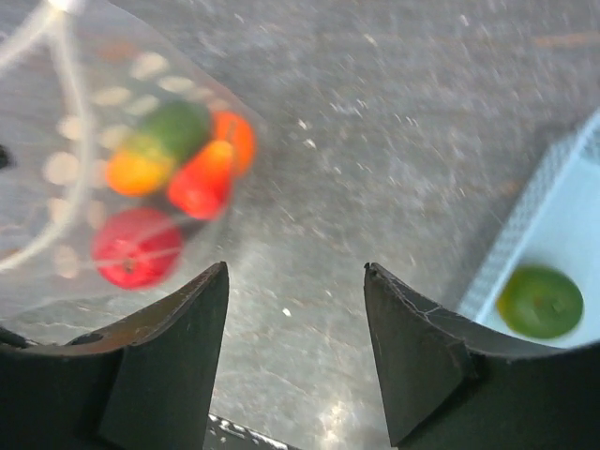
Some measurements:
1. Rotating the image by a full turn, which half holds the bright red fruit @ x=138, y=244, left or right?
left
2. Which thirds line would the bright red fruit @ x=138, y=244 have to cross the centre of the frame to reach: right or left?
right
